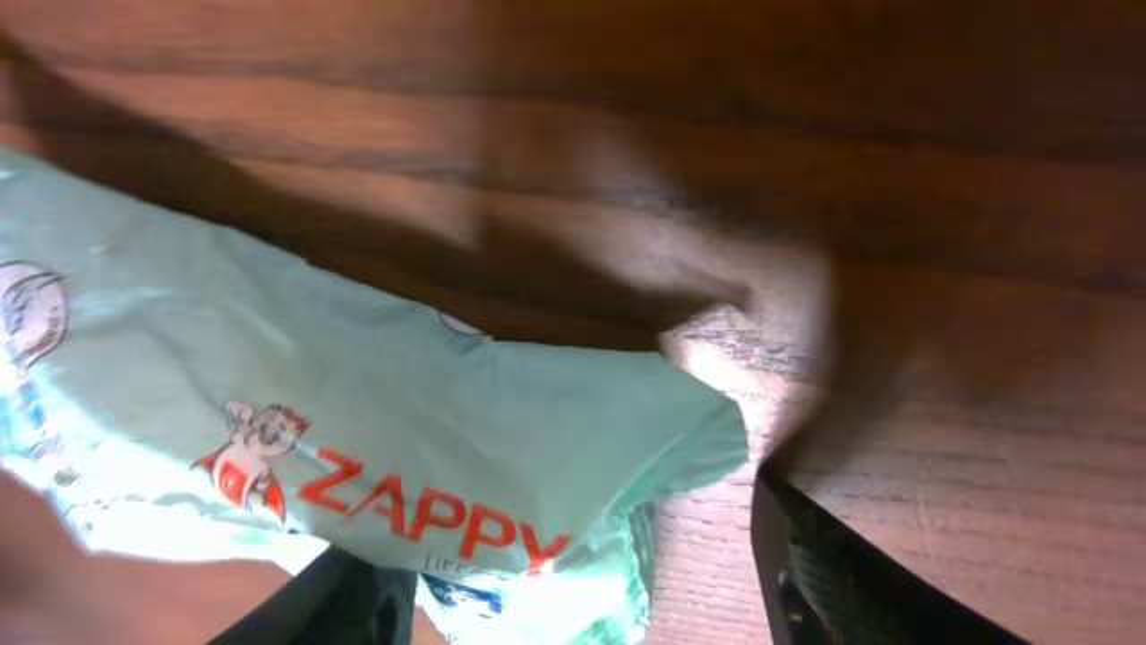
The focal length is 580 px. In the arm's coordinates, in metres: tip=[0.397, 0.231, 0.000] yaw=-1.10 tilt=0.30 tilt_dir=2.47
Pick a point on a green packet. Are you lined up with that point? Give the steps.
Green packet: pixel (253, 405)
Where the gripper would land: (566, 533)
Offset right in the picture ≈ -0.040 m
Offset up in the picture ≈ 0.028 m
Picture right, in the arm's axes = (cos(yaw), sin(yaw)) = (cos(-1.10), sin(-1.10)) = (0.454, -0.891)
Picture up, in the arm's axes = (-sin(yaw), cos(yaw)) = (0.891, 0.454)
Move = offset right × picture right + offset up × picture up = -0.040 × (0.454, -0.891) + 0.028 × (0.891, 0.454) = (0.007, 0.048) m
Target = tip + move = (0.397, 0.231) + (0.007, 0.048) = (0.404, 0.279) m
Length of the move = √(0.007² + 0.048²) = 0.049 m
Lined up (within 0.02 m)? 0.049 ≥ 0.02, so no
